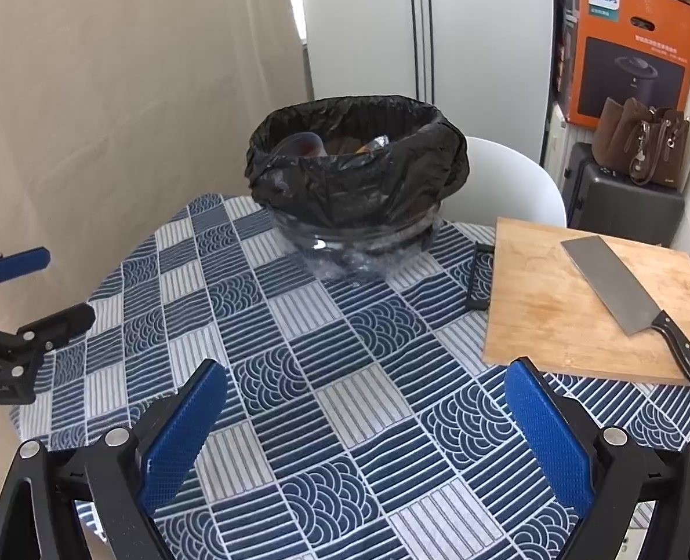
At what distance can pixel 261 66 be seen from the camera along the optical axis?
1078 millimetres

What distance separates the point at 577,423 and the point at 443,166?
0.32 m

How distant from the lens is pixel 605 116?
0.74 meters

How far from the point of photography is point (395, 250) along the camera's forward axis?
399 millimetres

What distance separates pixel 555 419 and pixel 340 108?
0.51m

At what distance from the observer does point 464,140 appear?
353 mm

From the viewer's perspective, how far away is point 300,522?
0.855 feet

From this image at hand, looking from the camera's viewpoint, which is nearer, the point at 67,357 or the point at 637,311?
the point at 637,311

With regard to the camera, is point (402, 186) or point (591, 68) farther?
point (591, 68)

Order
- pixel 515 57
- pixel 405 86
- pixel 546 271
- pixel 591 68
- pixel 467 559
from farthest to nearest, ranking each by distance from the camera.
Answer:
1. pixel 405 86
2. pixel 515 57
3. pixel 591 68
4. pixel 546 271
5. pixel 467 559

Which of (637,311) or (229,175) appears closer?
(637,311)

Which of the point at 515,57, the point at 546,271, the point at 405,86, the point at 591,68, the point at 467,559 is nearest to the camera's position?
the point at 467,559

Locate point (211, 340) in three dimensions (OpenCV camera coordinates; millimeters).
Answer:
(-167, 77, 423)

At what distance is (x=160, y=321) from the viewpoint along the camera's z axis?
456 millimetres

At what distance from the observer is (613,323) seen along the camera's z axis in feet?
1.09

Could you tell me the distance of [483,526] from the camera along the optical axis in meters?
0.23

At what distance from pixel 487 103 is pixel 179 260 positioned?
1.25 meters

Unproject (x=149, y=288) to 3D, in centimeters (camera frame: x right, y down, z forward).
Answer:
(-31.3, 1.7, 51.0)

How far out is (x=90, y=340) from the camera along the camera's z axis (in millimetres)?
440

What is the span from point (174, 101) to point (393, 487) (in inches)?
38.37

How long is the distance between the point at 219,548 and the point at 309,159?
14.55 inches

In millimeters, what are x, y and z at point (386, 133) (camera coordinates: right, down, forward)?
(60, -216, 493)

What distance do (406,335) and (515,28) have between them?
4.063 ft
